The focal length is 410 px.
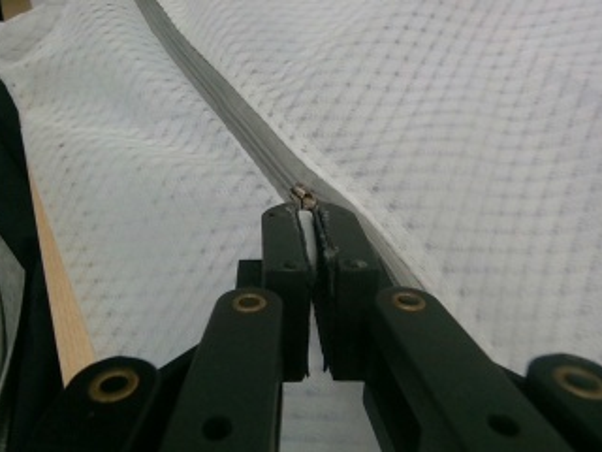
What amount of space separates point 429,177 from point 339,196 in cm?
3.7

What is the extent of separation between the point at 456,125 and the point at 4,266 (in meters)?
0.256

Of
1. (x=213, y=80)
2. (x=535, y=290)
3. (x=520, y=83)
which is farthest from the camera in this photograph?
(x=213, y=80)

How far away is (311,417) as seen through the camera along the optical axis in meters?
0.098

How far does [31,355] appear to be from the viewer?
20.7 centimetres

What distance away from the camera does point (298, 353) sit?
0.081 meters

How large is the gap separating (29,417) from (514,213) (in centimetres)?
23.4

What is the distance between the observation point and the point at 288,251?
8.6 cm

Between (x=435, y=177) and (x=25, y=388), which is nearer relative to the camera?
(x=435, y=177)

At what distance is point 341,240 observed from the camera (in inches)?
3.51

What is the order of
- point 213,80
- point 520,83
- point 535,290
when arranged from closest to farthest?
1. point 535,290
2. point 520,83
3. point 213,80

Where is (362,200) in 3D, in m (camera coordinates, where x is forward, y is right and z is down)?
(0.138, 0.020, -0.008)

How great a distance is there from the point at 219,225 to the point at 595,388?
112 millimetres

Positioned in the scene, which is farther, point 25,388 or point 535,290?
point 25,388

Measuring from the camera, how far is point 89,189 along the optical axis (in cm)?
16.8

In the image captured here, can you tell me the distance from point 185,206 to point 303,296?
0.287ft

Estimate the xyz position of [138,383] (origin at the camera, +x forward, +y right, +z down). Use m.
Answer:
(0.057, -0.024, 0.023)

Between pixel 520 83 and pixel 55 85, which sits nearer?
pixel 520 83

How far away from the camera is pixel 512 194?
0.145 metres

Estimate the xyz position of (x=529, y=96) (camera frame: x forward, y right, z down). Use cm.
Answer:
(15.7, 8.6, -4.8)

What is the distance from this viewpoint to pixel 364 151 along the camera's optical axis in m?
0.150

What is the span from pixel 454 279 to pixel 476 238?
0.93 inches

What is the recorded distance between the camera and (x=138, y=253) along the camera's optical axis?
0.480ft
